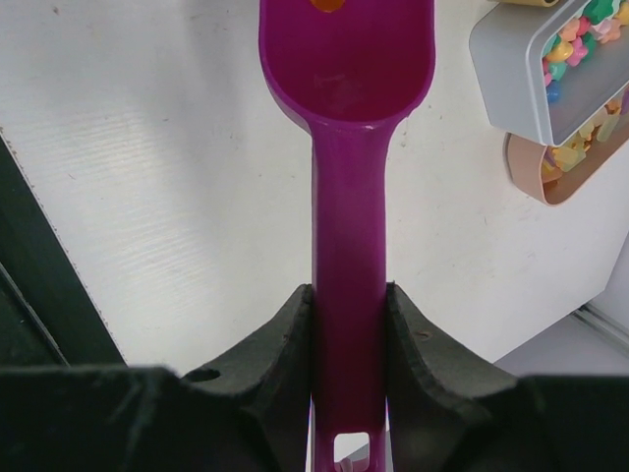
Input: How far is the spot at pixel column 546, row 293 from where the picture was taken? Tell me briefly.
Output: Its depth is about 58.4 cm.
Input: How far is the spot at pixel column 434, row 218 from where the picture was taken? Tell me briefly.
Output: Its depth is about 38.5 cm.
Input: How far is the spot at pixel column 277, row 283 from where the picture was taken? Tell me briefly.
Output: Its depth is about 33.3 cm.
